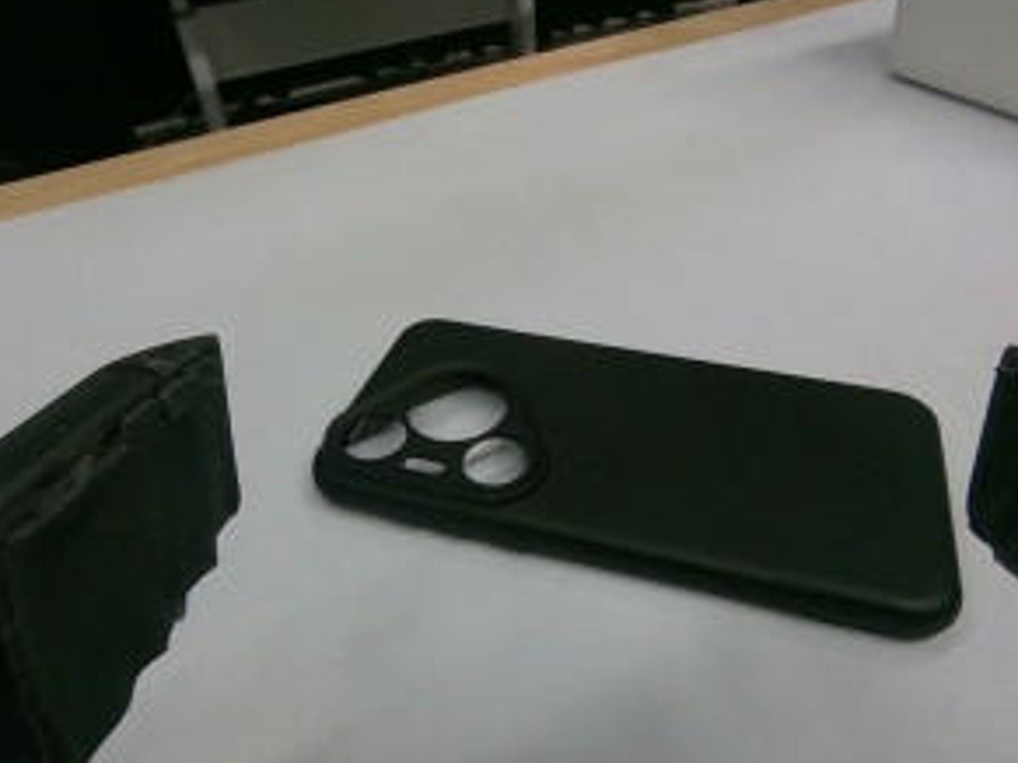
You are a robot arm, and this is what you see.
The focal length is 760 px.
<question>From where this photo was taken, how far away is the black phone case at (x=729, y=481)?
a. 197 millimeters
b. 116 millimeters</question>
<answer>a</answer>
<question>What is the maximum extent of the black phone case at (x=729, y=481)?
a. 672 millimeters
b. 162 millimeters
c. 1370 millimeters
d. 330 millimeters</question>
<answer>b</answer>
